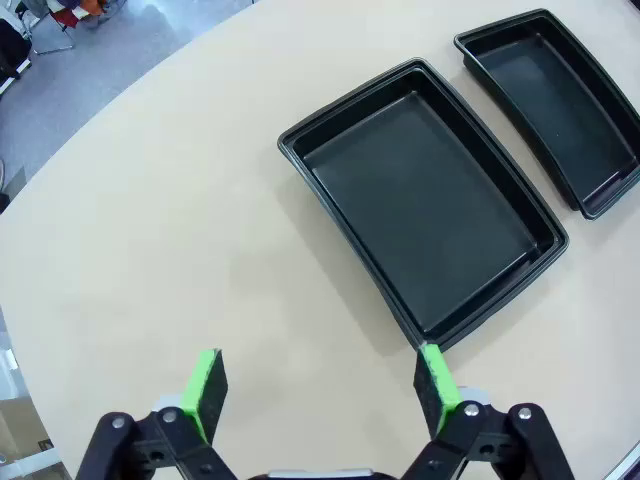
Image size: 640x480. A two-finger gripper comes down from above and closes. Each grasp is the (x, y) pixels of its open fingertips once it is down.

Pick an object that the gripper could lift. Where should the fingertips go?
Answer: [[314, 243], [367, 213]]

